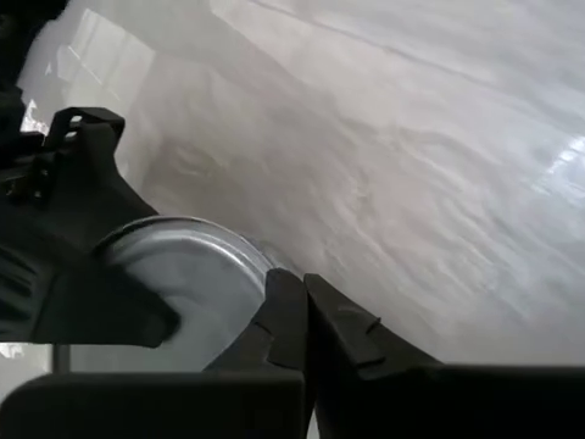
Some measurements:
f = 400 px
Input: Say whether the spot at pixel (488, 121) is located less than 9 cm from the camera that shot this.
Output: No.
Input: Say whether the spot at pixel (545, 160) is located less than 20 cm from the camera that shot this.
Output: Yes.
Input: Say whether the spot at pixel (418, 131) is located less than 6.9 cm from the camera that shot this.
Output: No.
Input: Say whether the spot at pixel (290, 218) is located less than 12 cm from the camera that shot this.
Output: No.
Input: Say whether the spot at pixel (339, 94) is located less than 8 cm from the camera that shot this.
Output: No.
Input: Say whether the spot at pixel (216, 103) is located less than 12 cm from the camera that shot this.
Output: No.
